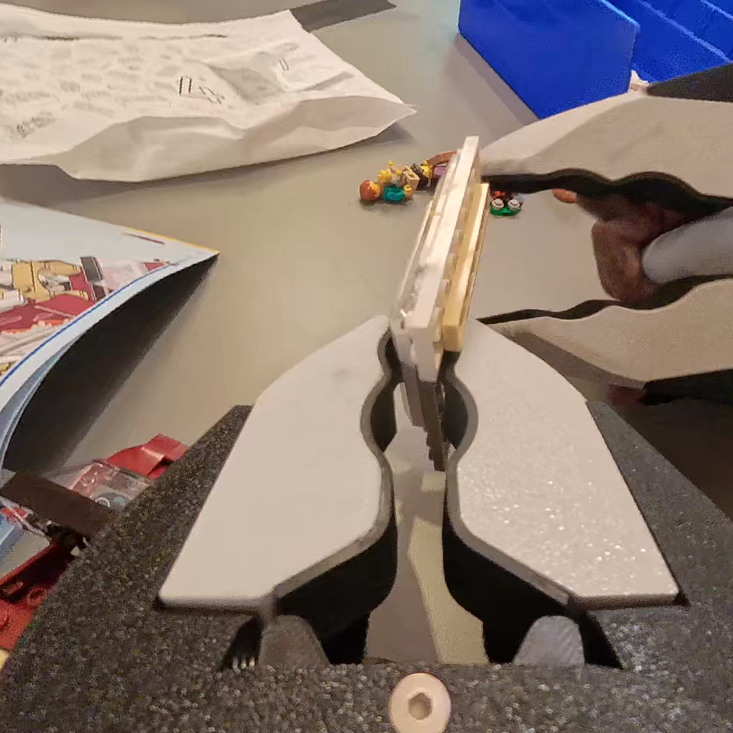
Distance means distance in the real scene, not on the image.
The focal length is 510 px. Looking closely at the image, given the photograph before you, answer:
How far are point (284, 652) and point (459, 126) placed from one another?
1.372 feet

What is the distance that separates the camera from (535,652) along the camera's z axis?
2.21 inches

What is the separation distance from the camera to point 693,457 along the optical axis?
229 millimetres

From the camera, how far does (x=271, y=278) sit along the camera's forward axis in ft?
0.907

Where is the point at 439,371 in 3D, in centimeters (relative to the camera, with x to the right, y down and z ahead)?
(1.6, 0.1, 10.4)

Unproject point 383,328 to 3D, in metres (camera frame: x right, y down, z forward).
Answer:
(0.005, -0.009, 0.118)

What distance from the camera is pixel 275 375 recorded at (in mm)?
238

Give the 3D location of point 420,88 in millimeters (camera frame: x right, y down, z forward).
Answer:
(48, -239, 434)

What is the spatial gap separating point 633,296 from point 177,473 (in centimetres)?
19.2

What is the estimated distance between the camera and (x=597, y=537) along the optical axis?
6.8cm

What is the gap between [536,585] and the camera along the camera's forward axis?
63mm

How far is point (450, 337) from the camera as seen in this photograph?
4.23 inches

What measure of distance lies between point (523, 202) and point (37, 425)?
11.85 inches

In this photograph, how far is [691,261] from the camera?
0.556 feet

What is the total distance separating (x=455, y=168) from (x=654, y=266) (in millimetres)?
111

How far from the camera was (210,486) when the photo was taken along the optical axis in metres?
0.082
